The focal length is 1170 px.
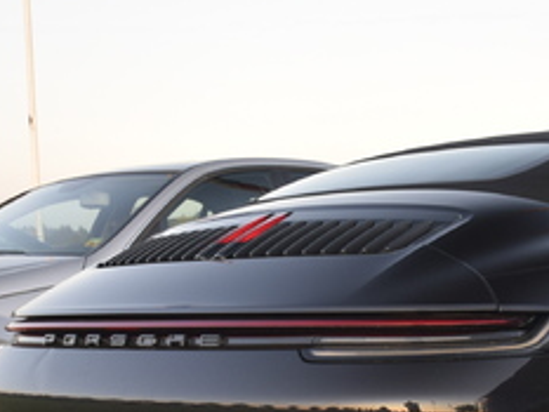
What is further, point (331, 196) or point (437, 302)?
point (331, 196)

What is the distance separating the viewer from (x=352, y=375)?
2174 mm

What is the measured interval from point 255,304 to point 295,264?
0.47ft

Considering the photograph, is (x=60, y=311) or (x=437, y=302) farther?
(x=60, y=311)

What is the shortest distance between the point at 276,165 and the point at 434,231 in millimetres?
3183

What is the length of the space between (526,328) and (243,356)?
554mm

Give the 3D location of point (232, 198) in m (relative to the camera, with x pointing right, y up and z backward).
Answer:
(-0.18, 0.03, -5.26)

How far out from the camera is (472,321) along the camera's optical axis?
2.19m

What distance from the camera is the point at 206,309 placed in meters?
2.42

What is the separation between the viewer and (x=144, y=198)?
5.01 m

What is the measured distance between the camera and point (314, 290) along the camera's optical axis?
7.55 feet

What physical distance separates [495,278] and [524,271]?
76mm

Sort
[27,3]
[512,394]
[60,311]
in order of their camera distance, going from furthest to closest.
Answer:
[27,3], [60,311], [512,394]

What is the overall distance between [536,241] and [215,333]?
69cm

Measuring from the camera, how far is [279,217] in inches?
112

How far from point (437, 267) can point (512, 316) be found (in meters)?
0.18

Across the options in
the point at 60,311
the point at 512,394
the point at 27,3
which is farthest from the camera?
the point at 27,3

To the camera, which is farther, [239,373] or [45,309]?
[45,309]

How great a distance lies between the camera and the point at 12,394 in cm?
274

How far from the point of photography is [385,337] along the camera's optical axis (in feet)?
7.18

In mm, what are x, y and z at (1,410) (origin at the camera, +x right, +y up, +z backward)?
(-622, -474, -2783)

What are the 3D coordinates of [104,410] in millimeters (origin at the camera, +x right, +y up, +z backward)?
(-349, -426, -2479)

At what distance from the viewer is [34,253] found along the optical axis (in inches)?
196
